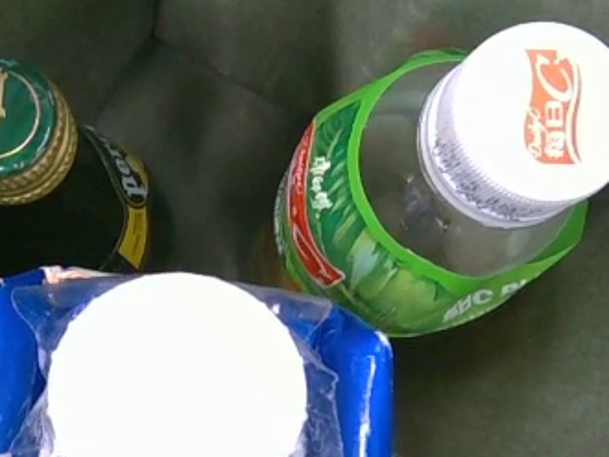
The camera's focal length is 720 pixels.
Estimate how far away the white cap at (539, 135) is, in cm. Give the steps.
True size ≈ 2.9 cm
Opposite edges: (467, 58), (593, 193)
Size in the image = √((593 - 467)² + (193 - 58)²) = 185 px
Distance = focal length × true size / size in the image = 720 × 2.9 / 185 = 11.3 cm
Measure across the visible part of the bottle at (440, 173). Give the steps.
True size ≈ 5.4 cm
Opposite edges: (385, 78), (510, 293)
Size in the image = √((510 - 385)² + (293 - 78)²) = 249 px
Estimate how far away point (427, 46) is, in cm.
17.1
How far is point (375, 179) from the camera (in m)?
0.14
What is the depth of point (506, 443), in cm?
19.2
